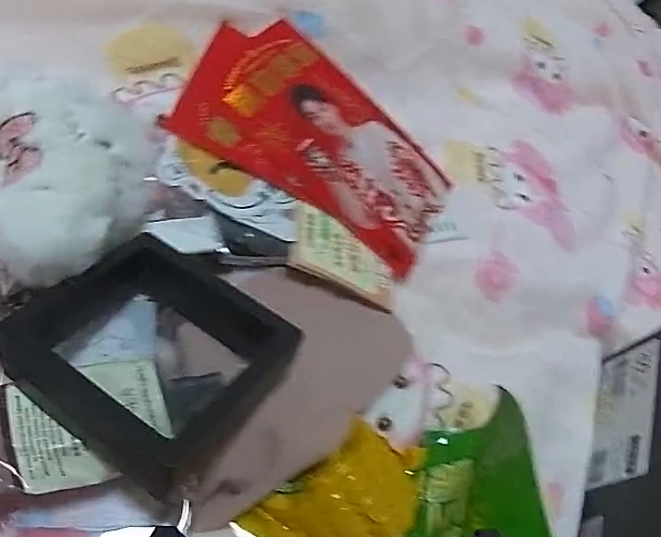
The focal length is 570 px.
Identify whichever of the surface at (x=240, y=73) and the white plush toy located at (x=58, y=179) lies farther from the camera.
surface at (x=240, y=73)

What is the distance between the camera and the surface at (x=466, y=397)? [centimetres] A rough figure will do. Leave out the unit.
25

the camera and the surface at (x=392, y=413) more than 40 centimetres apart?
No

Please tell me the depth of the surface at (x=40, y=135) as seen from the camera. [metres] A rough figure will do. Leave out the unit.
0.17

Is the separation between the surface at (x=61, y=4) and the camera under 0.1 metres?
No

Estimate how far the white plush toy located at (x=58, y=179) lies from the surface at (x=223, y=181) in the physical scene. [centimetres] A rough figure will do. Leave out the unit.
8

